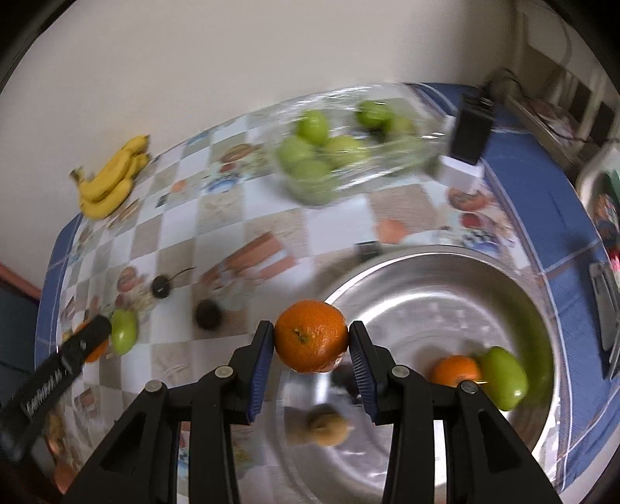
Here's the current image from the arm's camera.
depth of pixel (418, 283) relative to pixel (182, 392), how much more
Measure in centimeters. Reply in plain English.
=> by 10.9 centimeters
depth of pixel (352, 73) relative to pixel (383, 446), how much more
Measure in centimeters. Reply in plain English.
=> by 17.2 centimeters
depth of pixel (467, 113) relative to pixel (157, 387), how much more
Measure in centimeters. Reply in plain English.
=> by 7.8 centimeters
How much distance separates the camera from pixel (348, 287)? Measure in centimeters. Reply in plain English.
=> 16.8 centimeters.
